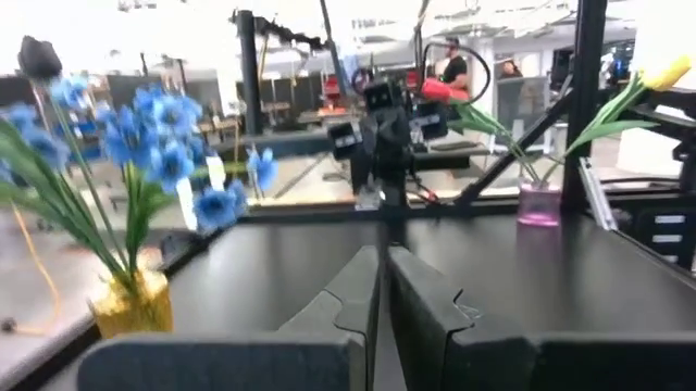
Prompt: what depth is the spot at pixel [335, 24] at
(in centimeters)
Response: 108.9cm

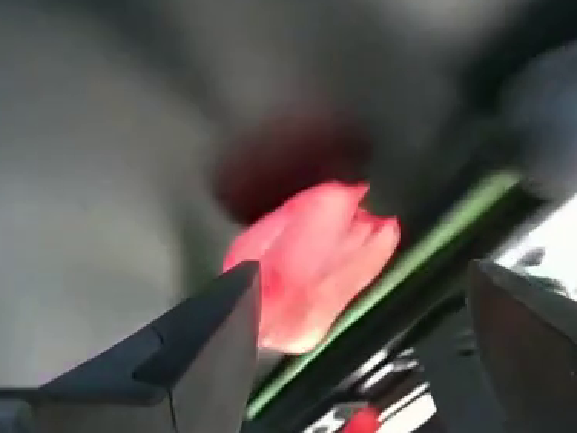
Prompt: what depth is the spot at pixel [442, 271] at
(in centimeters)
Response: 17.0cm

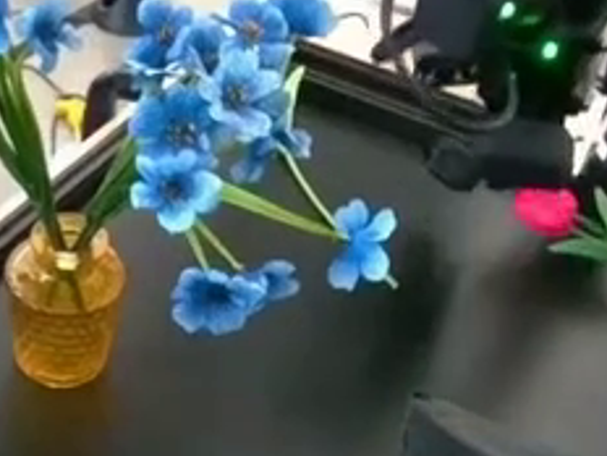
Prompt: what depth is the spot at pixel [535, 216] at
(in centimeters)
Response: 77.4cm

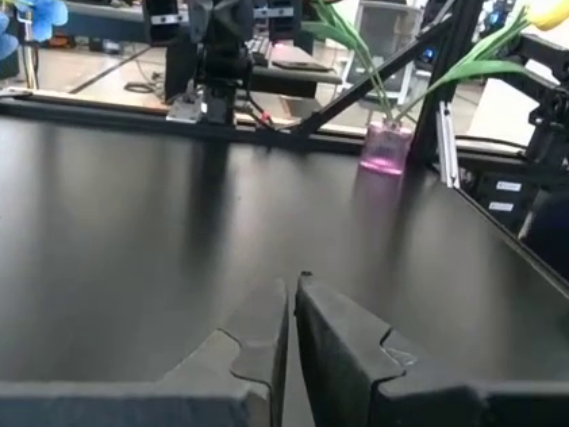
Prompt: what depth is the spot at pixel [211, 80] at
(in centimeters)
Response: 69.4cm

